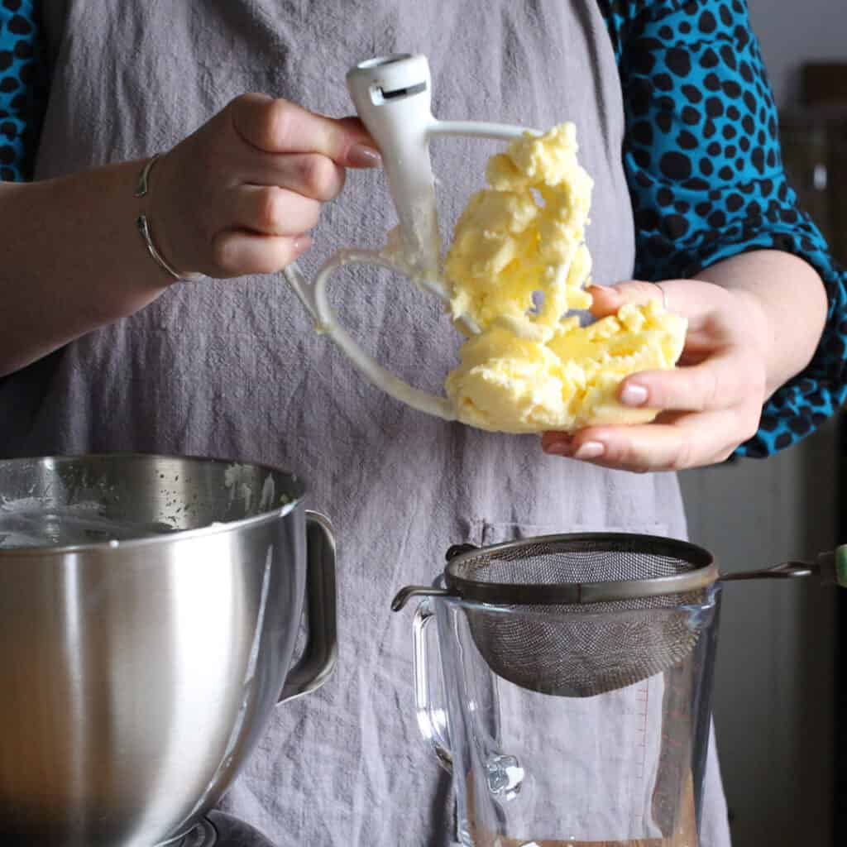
1. Can u tell how long the silver bangle bracelet at (145,224) is
2.2 inches
2. The sieve rim at (586,588) length?
4.7 inches
3. how far away is the sieve rim at (586,588) from the camera in this shot
30.4 inches
